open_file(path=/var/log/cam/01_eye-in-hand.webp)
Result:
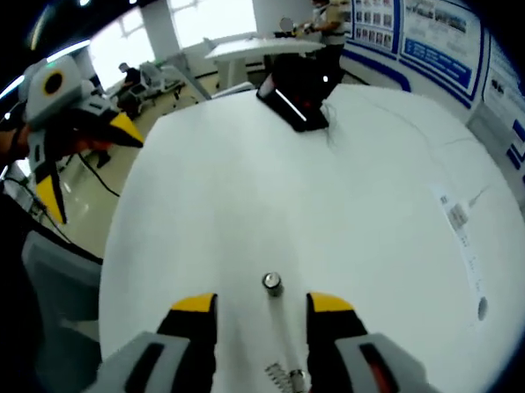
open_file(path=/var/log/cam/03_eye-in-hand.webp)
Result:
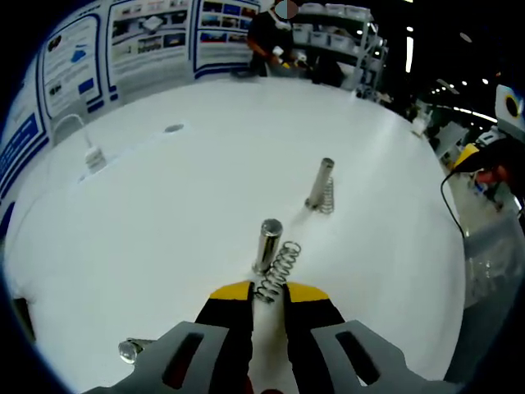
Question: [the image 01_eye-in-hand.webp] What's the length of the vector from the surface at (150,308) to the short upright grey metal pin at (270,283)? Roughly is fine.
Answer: It's about 17 centimetres.

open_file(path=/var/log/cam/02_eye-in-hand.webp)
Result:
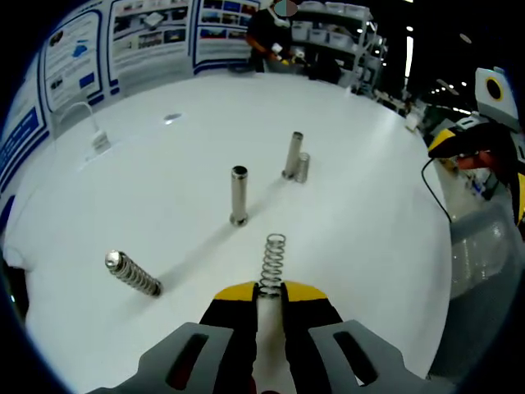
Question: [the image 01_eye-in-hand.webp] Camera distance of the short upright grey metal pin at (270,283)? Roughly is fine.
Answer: The depth is 13 centimetres.

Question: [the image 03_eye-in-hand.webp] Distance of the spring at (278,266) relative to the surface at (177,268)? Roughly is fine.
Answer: About 8 centimetres, straight-line.

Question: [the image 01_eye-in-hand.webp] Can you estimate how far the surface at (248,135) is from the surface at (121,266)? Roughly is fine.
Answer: Approximately 32 centimetres.

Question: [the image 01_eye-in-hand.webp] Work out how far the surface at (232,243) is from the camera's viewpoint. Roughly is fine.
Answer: It's roughly 21 centimetres from the lens.

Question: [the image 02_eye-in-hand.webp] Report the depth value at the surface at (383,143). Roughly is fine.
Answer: The camera is 36 centimetres from the surface at (383,143).

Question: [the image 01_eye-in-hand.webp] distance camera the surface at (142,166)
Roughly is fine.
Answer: It's roughly 34 centimetres from the lens.

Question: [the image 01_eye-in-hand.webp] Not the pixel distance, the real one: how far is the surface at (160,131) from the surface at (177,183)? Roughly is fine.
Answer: 25 centimetres or so.

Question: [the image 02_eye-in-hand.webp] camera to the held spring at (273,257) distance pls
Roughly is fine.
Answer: Somewhere near 14 centimetres.

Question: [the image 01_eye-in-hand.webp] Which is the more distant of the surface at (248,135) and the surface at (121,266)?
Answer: The surface at (248,135), I'd say.

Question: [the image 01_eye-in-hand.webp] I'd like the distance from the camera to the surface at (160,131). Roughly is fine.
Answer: About 43 centimetres from the camera.

